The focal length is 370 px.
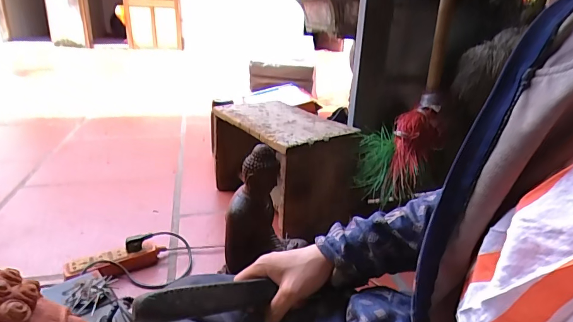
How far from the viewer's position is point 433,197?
435 millimetres

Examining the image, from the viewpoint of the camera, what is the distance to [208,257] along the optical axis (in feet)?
2.973

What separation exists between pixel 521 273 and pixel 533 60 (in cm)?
13.4

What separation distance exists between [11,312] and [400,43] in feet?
3.494

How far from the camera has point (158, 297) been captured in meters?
0.364

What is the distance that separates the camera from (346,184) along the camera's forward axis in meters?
0.960

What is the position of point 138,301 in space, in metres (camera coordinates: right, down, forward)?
(-0.145, 0.137, 0.363)

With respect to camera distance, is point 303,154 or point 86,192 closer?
point 303,154

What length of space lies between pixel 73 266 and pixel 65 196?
0.407m

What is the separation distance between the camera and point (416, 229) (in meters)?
0.419

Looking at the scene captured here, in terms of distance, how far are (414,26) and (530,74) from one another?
877 millimetres

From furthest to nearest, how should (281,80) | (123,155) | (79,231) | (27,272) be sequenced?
(281,80) > (123,155) > (79,231) > (27,272)

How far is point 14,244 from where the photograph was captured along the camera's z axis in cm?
86.6

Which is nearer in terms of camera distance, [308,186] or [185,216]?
[308,186]

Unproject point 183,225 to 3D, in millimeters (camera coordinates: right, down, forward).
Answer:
(-276, 174, 1000)

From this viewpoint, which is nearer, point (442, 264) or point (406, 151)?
point (442, 264)

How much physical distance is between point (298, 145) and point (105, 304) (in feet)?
1.598

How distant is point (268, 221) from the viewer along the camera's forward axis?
0.627m

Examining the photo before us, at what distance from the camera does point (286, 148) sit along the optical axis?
0.824 meters

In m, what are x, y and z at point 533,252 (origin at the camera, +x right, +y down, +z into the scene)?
(0.140, 0.052, 0.210)

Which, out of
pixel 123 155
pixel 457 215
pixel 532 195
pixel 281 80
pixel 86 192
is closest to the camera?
pixel 532 195

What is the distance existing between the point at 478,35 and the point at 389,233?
0.941m

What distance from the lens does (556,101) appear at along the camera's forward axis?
8.50 inches
